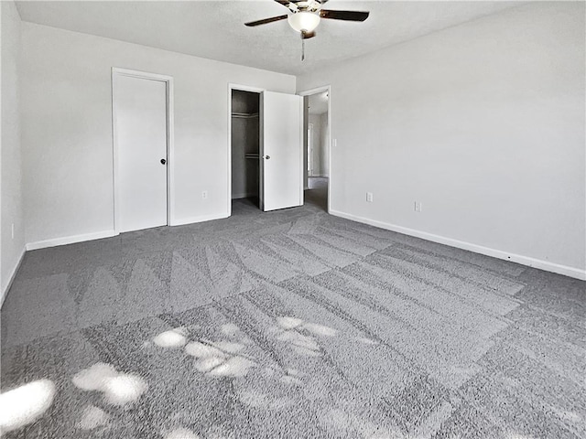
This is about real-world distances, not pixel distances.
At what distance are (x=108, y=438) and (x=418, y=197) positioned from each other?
3923mm

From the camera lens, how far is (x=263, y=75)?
570 cm

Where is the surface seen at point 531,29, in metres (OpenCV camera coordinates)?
(2.17, -1.72, 3.07)

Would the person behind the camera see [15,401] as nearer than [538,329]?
Yes

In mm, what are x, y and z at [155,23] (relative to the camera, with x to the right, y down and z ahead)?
(-1459, -2079, 3584)

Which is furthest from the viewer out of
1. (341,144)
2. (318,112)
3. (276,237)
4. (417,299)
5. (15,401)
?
(318,112)

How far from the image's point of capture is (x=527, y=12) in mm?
3086

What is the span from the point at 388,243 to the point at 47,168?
157 inches

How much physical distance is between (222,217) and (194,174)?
2.66 feet

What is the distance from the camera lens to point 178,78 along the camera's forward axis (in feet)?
15.4

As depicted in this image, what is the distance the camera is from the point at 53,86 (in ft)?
12.3

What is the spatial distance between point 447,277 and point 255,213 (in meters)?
3.48

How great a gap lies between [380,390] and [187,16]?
3673 millimetres

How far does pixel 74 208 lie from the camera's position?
13.2 ft

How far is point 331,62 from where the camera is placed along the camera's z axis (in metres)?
5.16

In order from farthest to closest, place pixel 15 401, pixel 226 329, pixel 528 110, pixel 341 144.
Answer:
pixel 341 144, pixel 528 110, pixel 226 329, pixel 15 401

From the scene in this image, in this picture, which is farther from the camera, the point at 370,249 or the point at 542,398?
the point at 370,249

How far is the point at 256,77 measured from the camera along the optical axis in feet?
18.4

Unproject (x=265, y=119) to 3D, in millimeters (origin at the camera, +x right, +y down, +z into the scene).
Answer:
(-475, -1705, 5758)

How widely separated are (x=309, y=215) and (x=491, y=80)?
309cm

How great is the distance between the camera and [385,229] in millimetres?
4707

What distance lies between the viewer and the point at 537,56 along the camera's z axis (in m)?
3.05

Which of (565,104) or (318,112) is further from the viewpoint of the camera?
(318,112)
